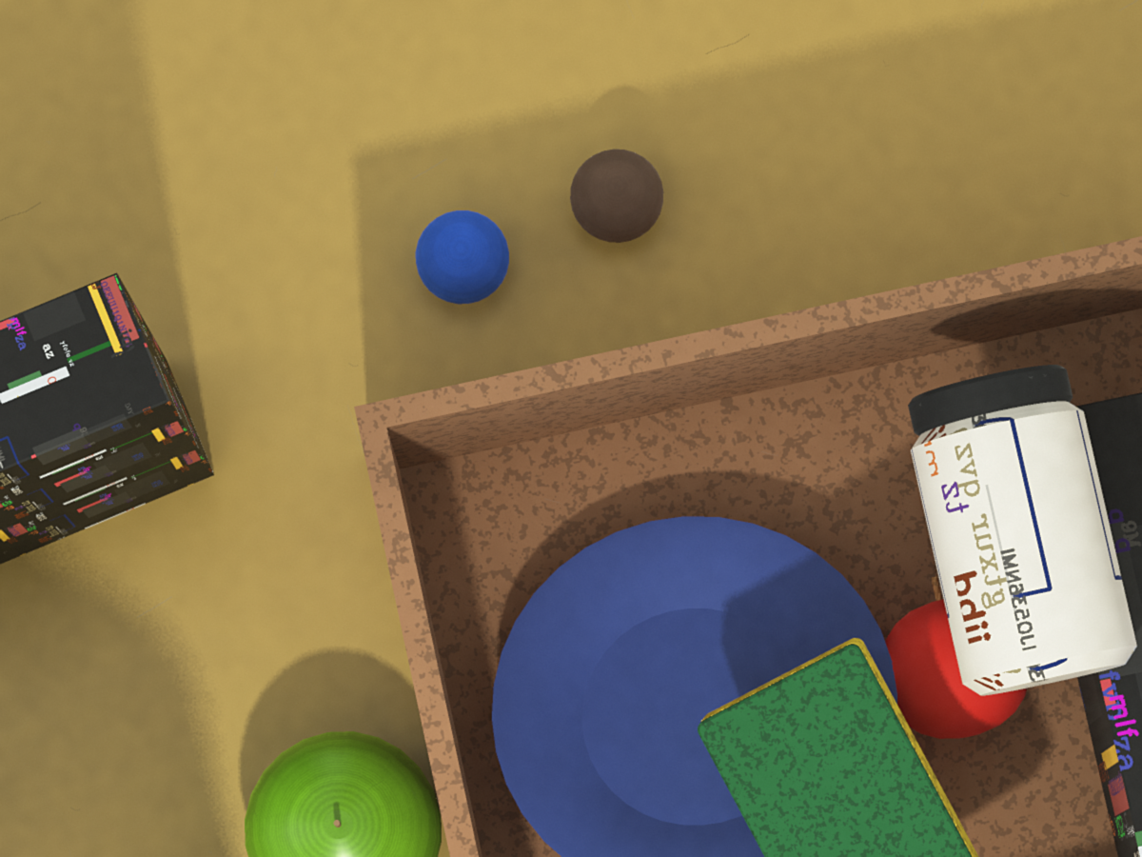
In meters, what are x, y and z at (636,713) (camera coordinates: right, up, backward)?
(0.027, -0.118, -1.826)

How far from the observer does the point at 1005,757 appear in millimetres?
1854

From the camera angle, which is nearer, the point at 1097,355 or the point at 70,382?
the point at 70,382

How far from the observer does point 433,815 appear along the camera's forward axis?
1802 mm

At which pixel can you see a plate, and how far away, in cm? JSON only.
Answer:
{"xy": [653, 676], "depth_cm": 183.2}

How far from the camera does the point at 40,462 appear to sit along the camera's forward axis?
5.545 ft

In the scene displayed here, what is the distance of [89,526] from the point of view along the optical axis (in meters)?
1.870

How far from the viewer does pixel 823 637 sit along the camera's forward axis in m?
1.826

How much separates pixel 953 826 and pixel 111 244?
44.5cm

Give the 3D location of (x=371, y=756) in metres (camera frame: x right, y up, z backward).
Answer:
(-0.081, -0.133, -1.795)

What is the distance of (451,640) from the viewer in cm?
186.2

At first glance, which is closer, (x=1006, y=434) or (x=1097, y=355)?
(x=1006, y=434)

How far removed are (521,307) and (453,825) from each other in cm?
25.9

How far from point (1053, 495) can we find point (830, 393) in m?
0.167

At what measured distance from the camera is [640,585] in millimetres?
1841

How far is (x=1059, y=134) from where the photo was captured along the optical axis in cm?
189.7

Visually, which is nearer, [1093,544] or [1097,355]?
[1093,544]

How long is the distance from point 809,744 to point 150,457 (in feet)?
0.946
